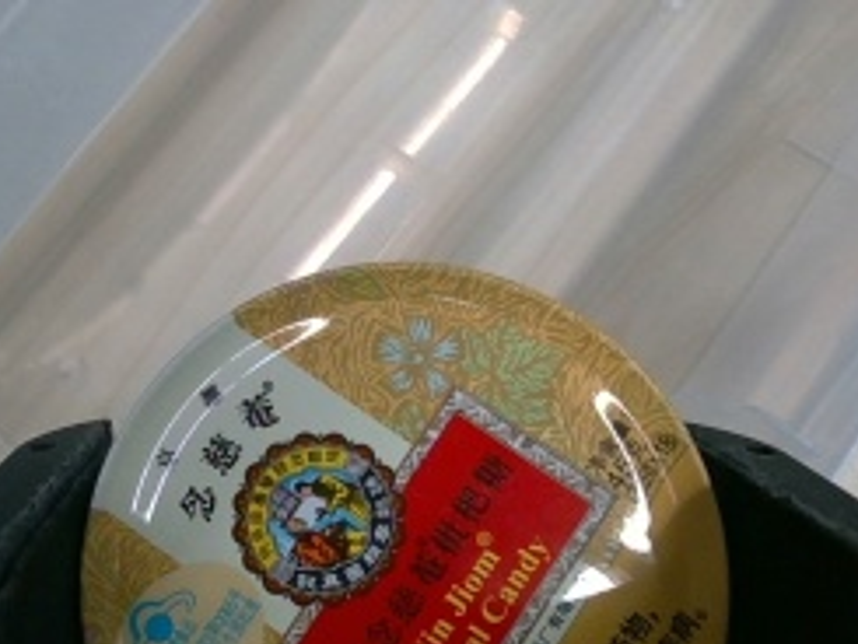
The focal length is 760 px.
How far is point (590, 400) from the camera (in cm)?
7.9
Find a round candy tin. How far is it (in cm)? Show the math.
Pixel: (407, 544)
Opposite edges: (85, 551), (723, 551)
Size in the image = 723 - 85 = 638 px
Actual size ≈ 6.7 cm
Depth = focal length · actual size / size in the image = 760 · 6.7 / 638 = 8.0 cm
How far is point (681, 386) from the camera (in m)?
0.217
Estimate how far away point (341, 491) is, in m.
0.078
